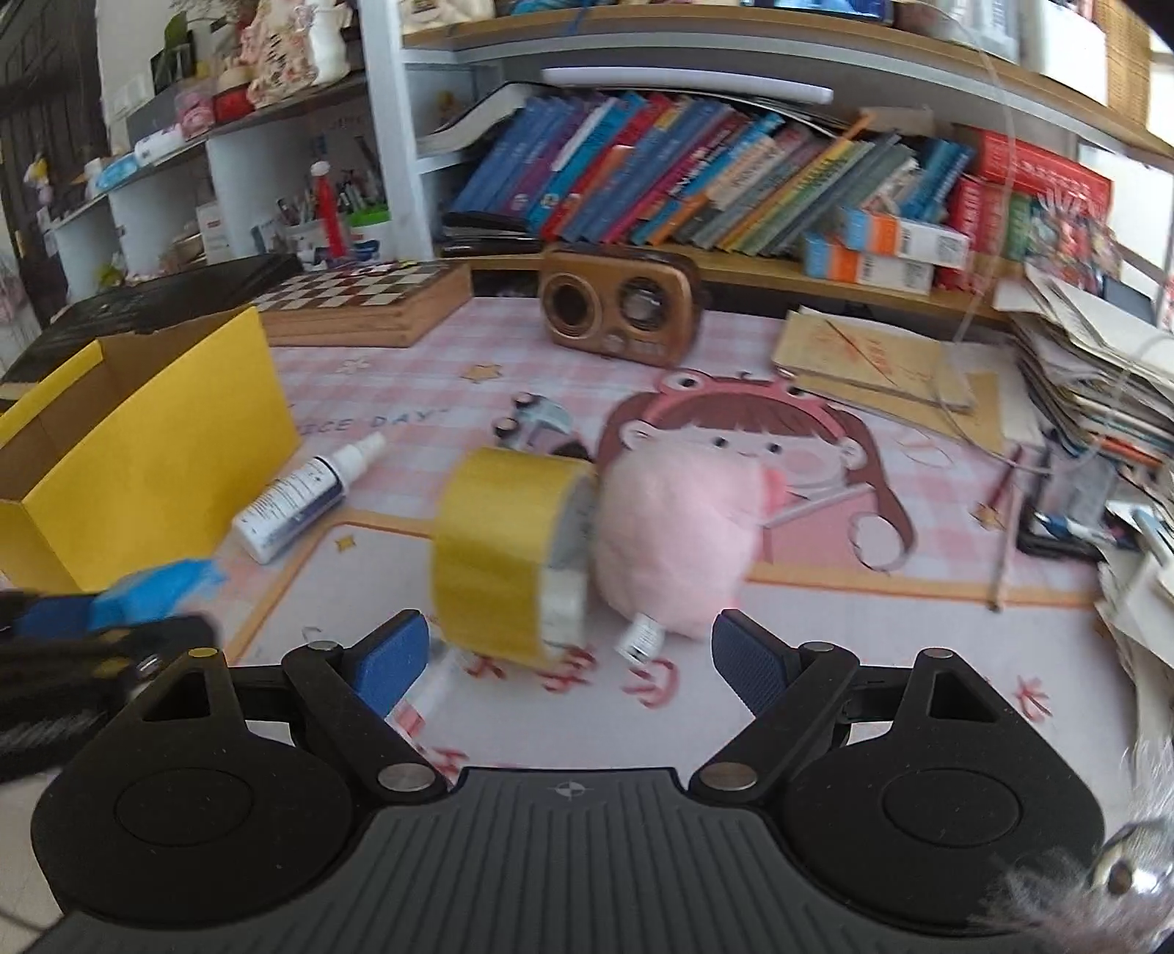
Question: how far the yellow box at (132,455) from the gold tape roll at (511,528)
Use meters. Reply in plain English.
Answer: The Euclidean distance from the yellow box at (132,455) to the gold tape roll at (511,528) measures 0.227 m.

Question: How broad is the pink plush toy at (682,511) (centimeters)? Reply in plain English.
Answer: A gripper closing on the pink plush toy at (682,511) needs an opening of about 6.7 cm.

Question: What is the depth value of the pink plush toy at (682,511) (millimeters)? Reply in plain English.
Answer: The pink plush toy at (682,511) lies at roughly 201 mm from the camera.

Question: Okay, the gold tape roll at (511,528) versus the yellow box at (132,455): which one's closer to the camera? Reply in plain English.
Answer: Measured from the camera, the closer of the gold tape roll at (511,528) and the yellow box at (132,455) is the gold tape roll.

